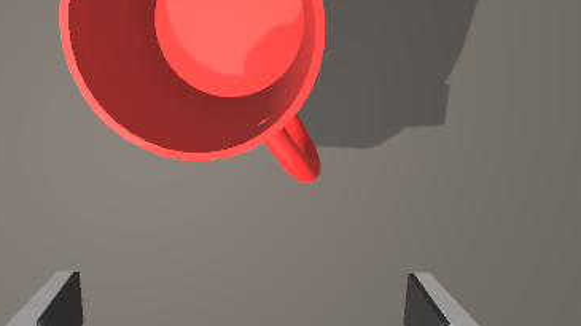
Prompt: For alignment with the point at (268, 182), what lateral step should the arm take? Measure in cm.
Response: Right by 1.5 centimeters.

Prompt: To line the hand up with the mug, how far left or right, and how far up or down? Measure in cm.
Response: Left by 2.7 centimeters; up by 7.8 centimeters.

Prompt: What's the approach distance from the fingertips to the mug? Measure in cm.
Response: 13.5 centimeters.

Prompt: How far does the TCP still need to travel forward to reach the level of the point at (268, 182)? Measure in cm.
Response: 14.3 centimeters.

